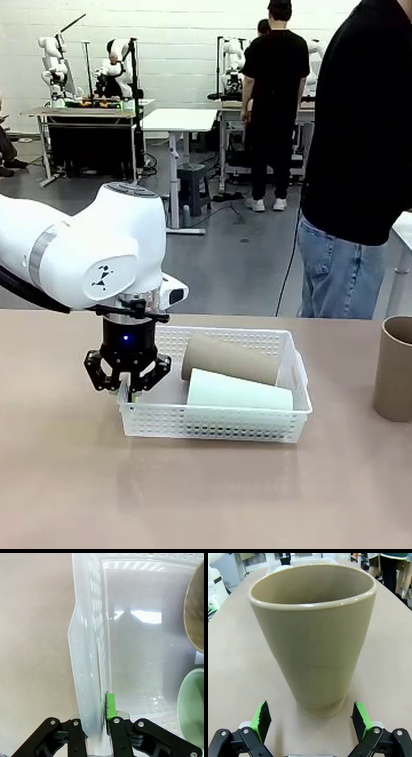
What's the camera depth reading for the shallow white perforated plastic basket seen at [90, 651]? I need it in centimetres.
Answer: 8.5 centimeters
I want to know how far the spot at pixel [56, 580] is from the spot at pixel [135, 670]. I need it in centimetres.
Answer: 13.9 centimeters
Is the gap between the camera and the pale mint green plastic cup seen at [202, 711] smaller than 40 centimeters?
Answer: yes
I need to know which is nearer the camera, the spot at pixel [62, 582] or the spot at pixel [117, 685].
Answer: the spot at pixel [62, 582]
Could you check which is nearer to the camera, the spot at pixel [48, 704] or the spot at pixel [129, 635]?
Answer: the spot at pixel [129, 635]
